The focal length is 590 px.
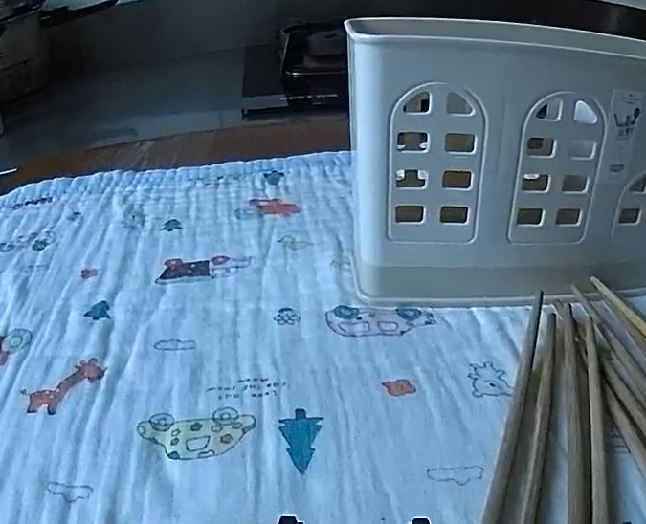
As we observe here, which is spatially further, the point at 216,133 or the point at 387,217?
the point at 216,133

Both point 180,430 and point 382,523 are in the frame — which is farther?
point 180,430

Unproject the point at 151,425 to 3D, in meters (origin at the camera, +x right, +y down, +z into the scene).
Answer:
(-0.075, 0.068, 0.242)

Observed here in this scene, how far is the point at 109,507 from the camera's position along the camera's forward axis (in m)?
0.205

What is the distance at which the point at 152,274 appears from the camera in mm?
354

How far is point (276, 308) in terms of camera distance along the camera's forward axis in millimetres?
317

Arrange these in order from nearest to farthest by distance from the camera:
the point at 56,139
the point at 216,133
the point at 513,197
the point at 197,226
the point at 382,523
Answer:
the point at 382,523 → the point at 513,197 → the point at 197,226 → the point at 216,133 → the point at 56,139

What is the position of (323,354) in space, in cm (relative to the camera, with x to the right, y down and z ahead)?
(0.0, 4.4, 28.1)

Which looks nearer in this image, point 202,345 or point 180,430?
point 180,430

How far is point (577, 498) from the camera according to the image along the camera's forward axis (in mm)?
192

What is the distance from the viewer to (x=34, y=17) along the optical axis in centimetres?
84.9

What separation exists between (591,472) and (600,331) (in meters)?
0.097

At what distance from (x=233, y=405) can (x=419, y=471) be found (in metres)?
0.087

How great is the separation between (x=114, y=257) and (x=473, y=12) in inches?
37.03

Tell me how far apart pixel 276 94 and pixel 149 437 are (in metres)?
0.576

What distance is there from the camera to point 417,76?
9.88 inches

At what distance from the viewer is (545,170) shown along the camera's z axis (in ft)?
0.897

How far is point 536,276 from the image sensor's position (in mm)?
306

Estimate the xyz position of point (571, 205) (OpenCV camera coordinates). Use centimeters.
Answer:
(12.6, -3.3, 28.4)

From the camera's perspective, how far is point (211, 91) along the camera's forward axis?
0.779m

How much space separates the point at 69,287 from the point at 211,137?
0.890ft

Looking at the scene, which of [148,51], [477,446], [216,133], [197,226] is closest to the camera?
[477,446]

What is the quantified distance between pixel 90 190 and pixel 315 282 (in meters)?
0.251
